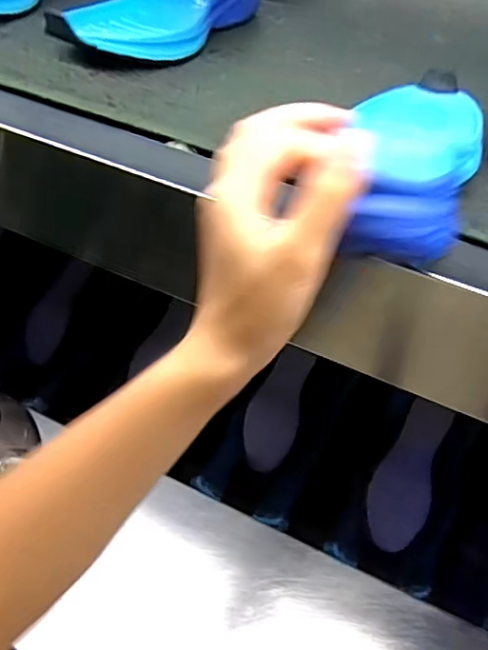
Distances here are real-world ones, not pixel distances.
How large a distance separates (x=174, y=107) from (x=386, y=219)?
266 millimetres

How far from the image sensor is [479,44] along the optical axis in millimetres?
585

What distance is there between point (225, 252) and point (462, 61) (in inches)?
17.49

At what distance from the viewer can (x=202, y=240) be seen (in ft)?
0.791

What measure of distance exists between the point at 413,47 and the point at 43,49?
0.353m

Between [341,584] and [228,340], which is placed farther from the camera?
[341,584]

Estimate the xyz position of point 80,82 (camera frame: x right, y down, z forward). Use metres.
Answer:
(-0.130, -0.191, 0.460)

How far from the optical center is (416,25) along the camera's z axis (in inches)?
24.13

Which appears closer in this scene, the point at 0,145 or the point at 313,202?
the point at 313,202

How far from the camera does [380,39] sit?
1.895 feet

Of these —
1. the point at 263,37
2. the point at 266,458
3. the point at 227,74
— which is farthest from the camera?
the point at 266,458

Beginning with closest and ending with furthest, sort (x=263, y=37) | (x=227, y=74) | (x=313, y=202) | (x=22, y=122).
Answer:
(x=313, y=202) → (x=22, y=122) → (x=227, y=74) → (x=263, y=37)

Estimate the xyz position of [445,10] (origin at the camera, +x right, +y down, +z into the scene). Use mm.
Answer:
(233, -357, 659)

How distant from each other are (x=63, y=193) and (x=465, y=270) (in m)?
0.416

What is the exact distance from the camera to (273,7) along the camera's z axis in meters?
0.625

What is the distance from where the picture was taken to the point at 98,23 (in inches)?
18.59

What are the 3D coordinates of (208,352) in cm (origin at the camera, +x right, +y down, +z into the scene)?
(-1.5, 1.3, 23.8)

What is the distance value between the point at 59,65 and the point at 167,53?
0.301 feet

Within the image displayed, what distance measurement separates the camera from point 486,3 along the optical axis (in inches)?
27.45

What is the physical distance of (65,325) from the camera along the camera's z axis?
0.868 metres

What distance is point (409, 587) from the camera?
62.3 centimetres

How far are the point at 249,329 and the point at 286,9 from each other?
51.7cm
